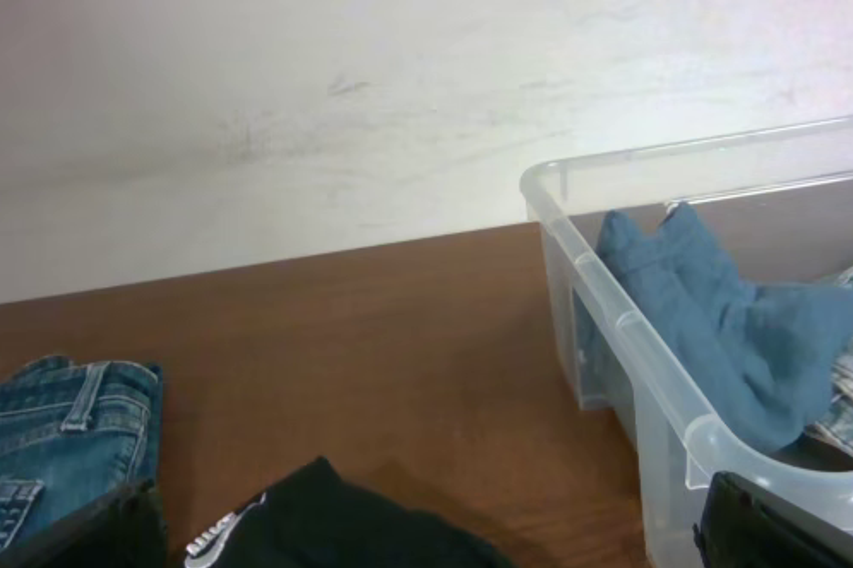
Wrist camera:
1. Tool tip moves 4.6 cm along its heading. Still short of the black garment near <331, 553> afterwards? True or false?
true
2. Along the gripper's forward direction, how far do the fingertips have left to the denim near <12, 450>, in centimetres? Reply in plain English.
Moving straight along its axis, the tool tip reaches the level of the denim near <12, 450> after 18.8 cm.
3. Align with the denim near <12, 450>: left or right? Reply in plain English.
To bring the tool in line with the denim near <12, 450>, nudge it left.
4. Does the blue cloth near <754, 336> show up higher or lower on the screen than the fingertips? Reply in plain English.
In the 2D image, the blue cloth near <754, 336> appears higher than the fingertips.
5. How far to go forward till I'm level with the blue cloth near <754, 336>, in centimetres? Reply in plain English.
Along the tool axis, the blue cloth near <754, 336> sits beyond the tool tip by 19.1 cm.
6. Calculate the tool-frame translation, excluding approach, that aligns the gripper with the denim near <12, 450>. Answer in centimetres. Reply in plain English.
To line the gripper up with the denim near <12, 450> in its own frame, it should move 25.5 cm to the left and 14.9 cm down.
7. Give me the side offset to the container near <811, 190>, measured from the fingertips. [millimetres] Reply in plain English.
Laterally, the container near <811, 190> lies away from the gripper tips by 244 mm to the right.
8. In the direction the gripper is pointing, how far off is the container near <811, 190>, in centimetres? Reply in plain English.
In the pointing direction, the distance still to close between the jaws and the container near <811, 190> is 28.8 cm.
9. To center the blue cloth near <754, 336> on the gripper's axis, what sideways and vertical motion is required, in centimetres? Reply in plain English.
In the gripper's own frame, pointing the fingers straight at the blue cloth near <754, 336> calls for a shift of 17.1 cm to the right and 7.2 cm down.
